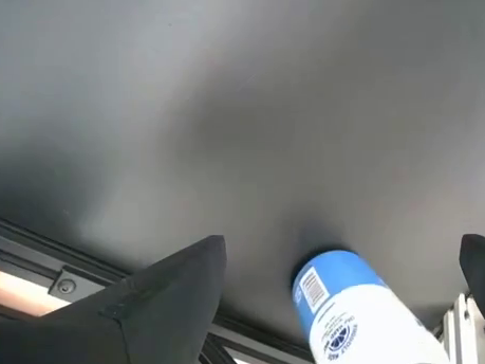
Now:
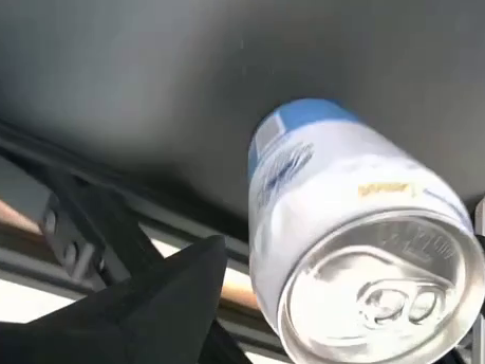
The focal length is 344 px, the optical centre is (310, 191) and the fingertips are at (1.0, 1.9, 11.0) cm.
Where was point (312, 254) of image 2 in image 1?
out of view
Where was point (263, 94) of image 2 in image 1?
[298, 245]
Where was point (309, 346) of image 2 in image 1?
out of view
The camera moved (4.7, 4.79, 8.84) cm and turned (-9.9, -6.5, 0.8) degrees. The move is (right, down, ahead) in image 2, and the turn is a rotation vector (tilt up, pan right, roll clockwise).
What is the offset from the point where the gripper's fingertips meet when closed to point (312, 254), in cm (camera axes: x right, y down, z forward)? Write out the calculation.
Match in image 1: out of view, so can't triangulate
Depth ≈ 7.9 cm
Right of the camera = (x - centre x) × depth / focal length = (312 - 310) × 7.9 / 344 = 0.0 cm
Down from the camera = (y - centre y) × depth / focal length = (254 - 191) × 7.9 / 344 = 1.4 cm
From the fingertips = (right, down, depth) - fingertips = (0.0, 1.4, 7.9) - (1.0, 1.9, 11.0) = (-1.0, -0.5, -3.1) cm
Is that point where the fingertips would close? maybe
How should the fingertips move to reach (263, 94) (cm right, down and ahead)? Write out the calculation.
Match in image 1: (298, 245)
Lens distortion: small
Without the rotation = (298, 245) rotated by (9.9, 6.5, -0.8) degrees = (337, 185)
Shift in y = 185 - 94 = 91 px
Pixels from centre = 185 - 191 = -6 px
Depth = (focal length × move down - pixels from centre × move ahead) / shift = (344 × 4.79 - (-6) × 8.84) / 91 = (1647.76 - (-53.04)) / 91 = 1700.8 / 91 = 18.7 cm
Right of the camera = (x - centre x) × depth / focal length = (263 - 310) × 18.7 / 344 = -2.6 cm
Down from the camera = (y - centre y) × depth / focal length = (94 - 191) × 18.7 / 344 = -5.3 cm
From the fingertips = (right, down, depth) - fingertips = (-2.6, -5.3, 18.7) - (1.0, 1.9, 11.0) = (-3.6, -7.2, 7.7) cm
Is that point where the fingertips would close? no
